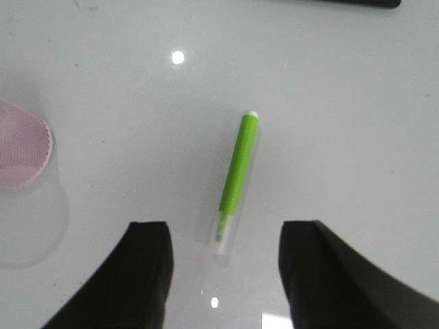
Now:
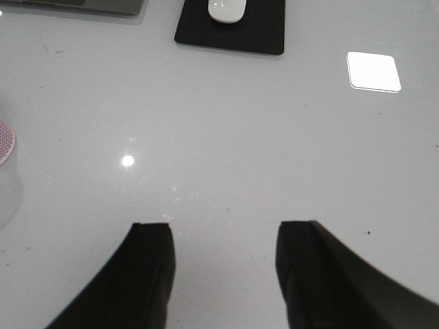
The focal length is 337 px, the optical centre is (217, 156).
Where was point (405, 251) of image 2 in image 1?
out of view
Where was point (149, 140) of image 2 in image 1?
[204, 146]
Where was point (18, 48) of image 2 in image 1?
[44, 3]
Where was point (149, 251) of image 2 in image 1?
on the gripper
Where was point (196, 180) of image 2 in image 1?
[260, 206]
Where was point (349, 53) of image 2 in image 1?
out of view
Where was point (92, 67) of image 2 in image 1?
[135, 34]
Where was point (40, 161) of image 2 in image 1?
[83, 169]
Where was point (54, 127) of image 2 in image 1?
[95, 123]
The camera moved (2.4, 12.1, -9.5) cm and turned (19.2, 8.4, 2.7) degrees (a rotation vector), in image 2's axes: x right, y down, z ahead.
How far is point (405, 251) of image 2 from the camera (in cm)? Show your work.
In image 1: out of view, so can't triangulate
Depth by eye: about 35.1 cm
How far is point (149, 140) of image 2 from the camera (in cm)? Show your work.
In image 1: (204, 146)
Lens distortion: small
With the camera's turn undone = (204, 146) rotated by (-19.2, -8.4, -2.7) degrees = (154, 265)
Disparity in y = 265 - 140 = 125 px
Pixels from centre = 265 - 156 = 109 px
Depth = (focal length * move down - pixels from centre * move ahead) / disparity = (337 * 12.1 - 109 * (-9.5)) / 125 = (4077.7 - (-1035.5)) / 125 = 5113.2 / 125 = 40.9 cm
